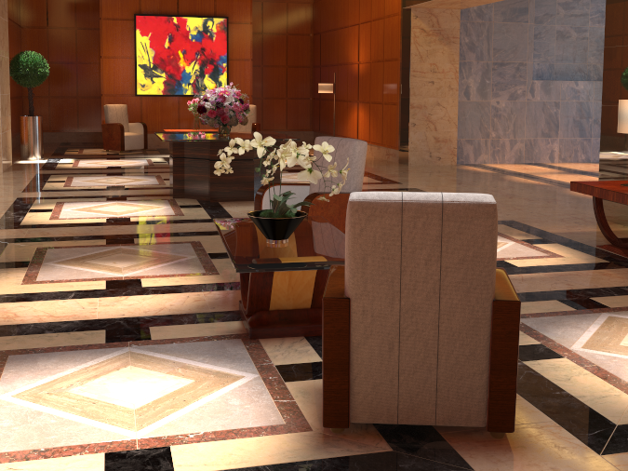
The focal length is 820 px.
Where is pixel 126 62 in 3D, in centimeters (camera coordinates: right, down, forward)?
(-400, -367, 1741)

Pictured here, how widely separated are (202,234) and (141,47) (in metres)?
10.9

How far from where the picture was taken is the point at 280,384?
382 cm

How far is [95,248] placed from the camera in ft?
22.8

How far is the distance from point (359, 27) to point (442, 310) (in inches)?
563

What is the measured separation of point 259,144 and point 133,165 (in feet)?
33.3

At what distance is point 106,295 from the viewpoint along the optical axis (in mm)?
5398

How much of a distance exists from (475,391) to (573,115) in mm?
12981

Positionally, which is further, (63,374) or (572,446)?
(63,374)

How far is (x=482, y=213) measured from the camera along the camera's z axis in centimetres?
296

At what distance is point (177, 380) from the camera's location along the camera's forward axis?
3878 mm

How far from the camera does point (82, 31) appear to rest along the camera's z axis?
19.1m

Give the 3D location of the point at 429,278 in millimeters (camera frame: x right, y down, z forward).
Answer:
(425, 158, 3048)

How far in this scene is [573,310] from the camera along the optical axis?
200 inches

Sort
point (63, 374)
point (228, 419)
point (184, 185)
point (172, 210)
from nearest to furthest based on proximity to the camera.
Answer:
1. point (228, 419)
2. point (63, 374)
3. point (172, 210)
4. point (184, 185)

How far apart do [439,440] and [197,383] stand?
3.90 ft

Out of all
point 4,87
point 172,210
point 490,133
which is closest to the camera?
point 172,210

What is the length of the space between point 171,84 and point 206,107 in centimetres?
813

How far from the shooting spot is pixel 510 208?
30.5 feet

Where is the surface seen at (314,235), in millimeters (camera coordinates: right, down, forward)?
(6, 1, 4793)

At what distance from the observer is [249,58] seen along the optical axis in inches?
709

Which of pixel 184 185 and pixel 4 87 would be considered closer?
pixel 184 185

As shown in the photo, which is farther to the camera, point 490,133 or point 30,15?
point 30,15
